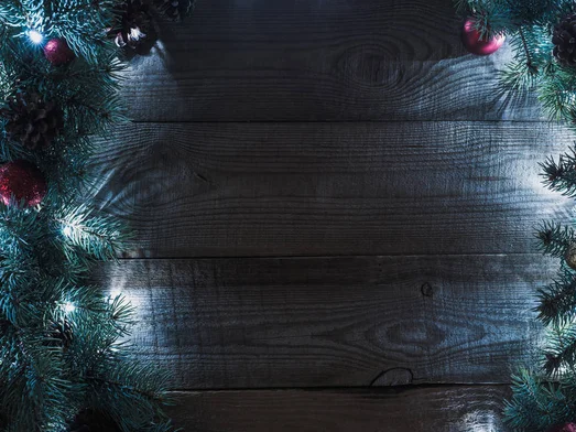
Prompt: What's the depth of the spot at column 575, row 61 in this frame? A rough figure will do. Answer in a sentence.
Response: The camera sees the spot at column 575, row 61 at a depth of 78 centimeters.

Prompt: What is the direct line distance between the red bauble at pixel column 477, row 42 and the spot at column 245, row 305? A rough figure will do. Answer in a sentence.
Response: The red bauble at pixel column 477, row 42 and the spot at column 245, row 305 sit about 34 centimeters from each other.

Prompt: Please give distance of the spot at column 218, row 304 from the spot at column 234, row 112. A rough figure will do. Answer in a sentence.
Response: The straight-line distance between the spot at column 218, row 304 and the spot at column 234, row 112 is 19 centimeters.

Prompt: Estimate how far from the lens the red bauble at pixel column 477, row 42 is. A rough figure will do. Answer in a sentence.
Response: In camera coordinates, the red bauble at pixel column 477, row 42 has a depth of 85 centimeters.

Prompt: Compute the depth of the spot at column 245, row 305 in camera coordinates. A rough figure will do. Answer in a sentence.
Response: Measured from the camera, the spot at column 245, row 305 is 86 centimeters away.

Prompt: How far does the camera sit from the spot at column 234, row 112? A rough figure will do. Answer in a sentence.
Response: The picture puts the spot at column 234, row 112 at a depth of 86 centimeters.

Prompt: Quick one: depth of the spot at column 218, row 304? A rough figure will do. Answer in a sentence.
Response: The camera is separated from the spot at column 218, row 304 by 86 centimeters.

